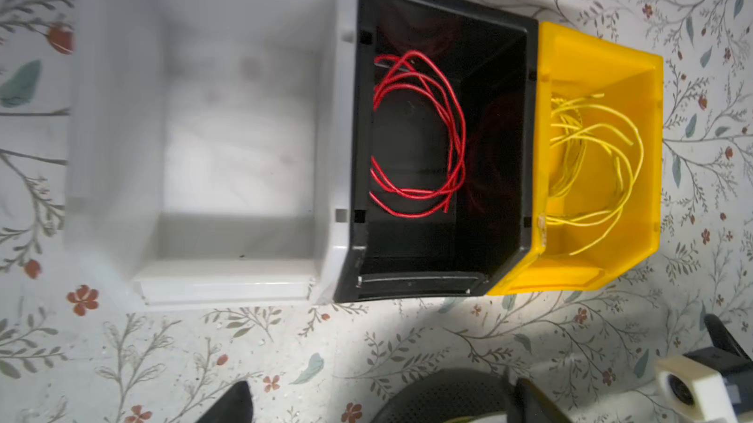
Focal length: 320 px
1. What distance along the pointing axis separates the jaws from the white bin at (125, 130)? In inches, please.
3.7
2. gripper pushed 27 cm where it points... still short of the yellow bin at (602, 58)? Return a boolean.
false
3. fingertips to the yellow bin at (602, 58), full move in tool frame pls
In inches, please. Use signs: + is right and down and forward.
[+6.5, -3.2, +7.5]
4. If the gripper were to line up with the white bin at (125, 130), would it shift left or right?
left
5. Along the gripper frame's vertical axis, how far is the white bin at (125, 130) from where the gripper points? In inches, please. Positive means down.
-2.1
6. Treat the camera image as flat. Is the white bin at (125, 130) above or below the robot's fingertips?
above
